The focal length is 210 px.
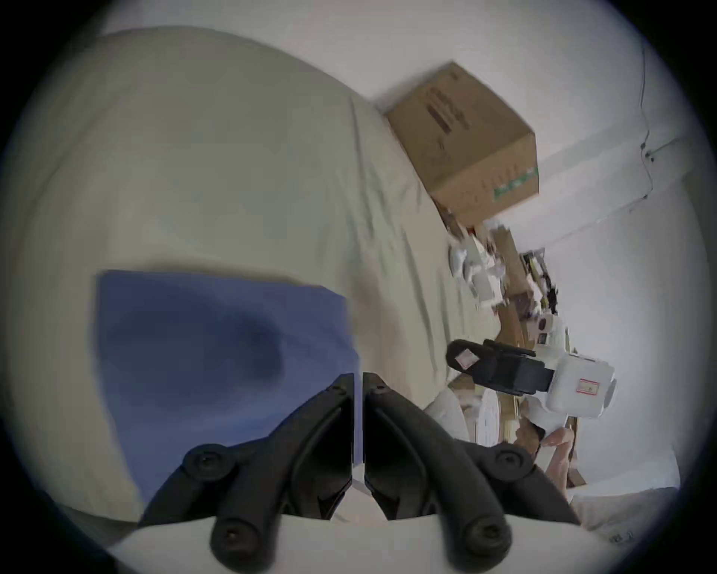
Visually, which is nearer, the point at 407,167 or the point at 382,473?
the point at 382,473

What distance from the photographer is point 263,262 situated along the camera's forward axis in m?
0.20

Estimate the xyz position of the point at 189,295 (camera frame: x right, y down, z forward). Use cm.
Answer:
(-13.5, 0.6, 13.4)

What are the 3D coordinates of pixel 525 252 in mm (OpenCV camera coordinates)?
(1978, -424, 1989)

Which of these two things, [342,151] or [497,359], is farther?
[342,151]

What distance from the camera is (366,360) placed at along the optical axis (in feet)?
0.83

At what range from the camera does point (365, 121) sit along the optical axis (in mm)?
584

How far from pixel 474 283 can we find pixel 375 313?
615 millimetres

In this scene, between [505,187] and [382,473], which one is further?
[505,187]

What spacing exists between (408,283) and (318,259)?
193 mm

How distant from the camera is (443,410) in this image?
32.9cm

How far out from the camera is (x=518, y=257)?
1.48 meters

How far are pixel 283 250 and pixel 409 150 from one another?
857mm

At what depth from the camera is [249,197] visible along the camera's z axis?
0.682ft

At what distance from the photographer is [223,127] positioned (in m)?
0.20

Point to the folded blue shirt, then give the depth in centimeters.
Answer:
(216, 350), 13.6 centimeters

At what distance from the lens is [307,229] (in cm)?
25.5

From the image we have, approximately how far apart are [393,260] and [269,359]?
0.884 ft
